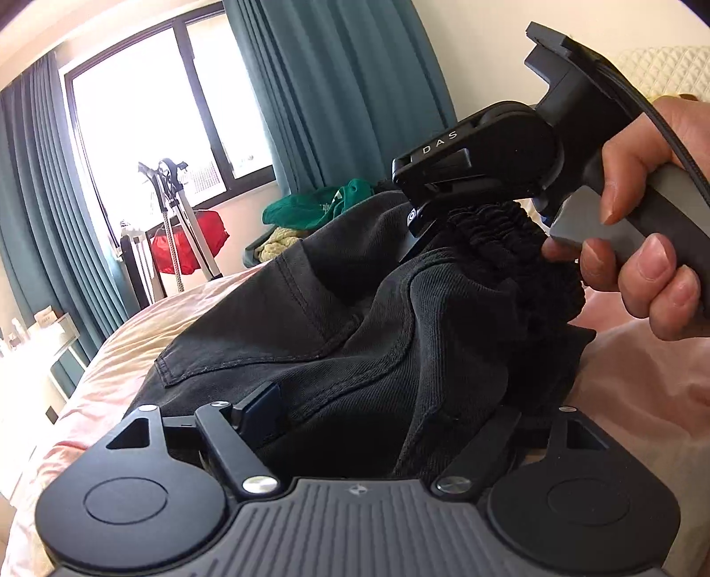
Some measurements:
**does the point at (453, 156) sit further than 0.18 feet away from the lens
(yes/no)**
Yes.

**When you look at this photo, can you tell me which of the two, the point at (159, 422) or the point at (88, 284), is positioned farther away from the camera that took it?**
The point at (88, 284).

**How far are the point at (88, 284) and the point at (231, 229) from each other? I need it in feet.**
3.2 feet.

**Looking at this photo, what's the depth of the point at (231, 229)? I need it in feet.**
6.0 feet.

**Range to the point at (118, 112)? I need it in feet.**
4.7 feet.

